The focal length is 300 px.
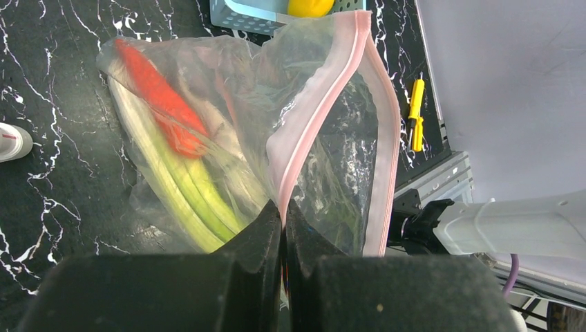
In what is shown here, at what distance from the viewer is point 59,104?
0.322 m

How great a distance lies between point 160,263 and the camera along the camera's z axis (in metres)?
0.033

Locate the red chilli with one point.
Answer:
[163, 101]

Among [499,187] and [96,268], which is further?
[499,187]

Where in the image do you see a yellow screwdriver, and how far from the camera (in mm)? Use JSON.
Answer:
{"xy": [415, 114], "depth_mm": 588}

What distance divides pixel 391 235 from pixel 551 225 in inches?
9.67

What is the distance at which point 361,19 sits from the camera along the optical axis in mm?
126

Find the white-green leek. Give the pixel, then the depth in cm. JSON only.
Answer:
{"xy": [173, 187], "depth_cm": 30.7}

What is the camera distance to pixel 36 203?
0.315 meters

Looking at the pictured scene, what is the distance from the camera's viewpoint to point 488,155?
65.0 centimetres

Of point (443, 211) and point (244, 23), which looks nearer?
point (244, 23)

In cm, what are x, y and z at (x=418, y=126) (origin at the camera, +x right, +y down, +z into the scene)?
(26.1, -8.5, 59.4)

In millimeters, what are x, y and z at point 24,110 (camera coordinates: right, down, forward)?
(-275, -61, 308)

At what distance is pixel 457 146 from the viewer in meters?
0.700

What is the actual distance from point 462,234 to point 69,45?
0.528 meters

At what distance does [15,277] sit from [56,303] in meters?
0.396

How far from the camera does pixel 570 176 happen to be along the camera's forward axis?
1.773 feet

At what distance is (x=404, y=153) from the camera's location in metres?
0.597

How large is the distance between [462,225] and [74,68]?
1.665 ft

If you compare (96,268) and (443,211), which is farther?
(443,211)
